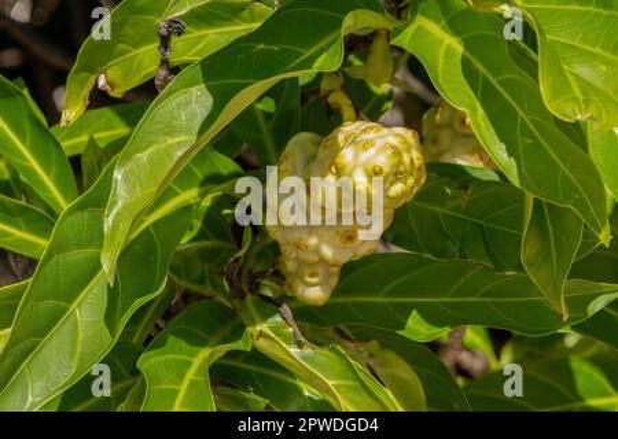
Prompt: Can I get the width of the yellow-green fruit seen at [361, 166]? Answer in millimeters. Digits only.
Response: 61

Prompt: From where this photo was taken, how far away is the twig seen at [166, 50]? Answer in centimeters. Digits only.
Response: 93.0

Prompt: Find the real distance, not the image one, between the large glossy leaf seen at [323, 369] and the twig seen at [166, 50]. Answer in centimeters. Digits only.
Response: 17.7

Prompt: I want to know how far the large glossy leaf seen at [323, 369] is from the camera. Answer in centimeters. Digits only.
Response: 94.2

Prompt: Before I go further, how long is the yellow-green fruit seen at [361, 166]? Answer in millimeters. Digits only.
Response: 94

